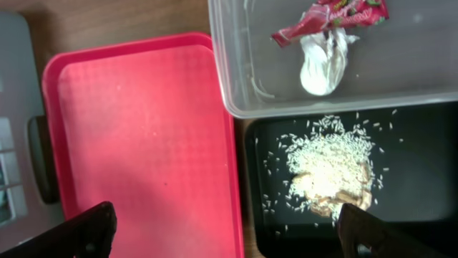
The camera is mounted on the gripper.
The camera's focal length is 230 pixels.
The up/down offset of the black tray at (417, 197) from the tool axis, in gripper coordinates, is 5 inches down.
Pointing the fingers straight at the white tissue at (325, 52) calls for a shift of 4 inches right and 2 inches up.
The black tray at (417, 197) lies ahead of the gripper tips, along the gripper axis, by 6 inches.
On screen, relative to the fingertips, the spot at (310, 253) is lower.
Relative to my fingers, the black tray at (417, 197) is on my right.
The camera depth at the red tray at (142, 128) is 14 inches.
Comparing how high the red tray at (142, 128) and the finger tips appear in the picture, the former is higher.
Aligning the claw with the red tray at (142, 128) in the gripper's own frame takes 5 inches left and 3 inches down.
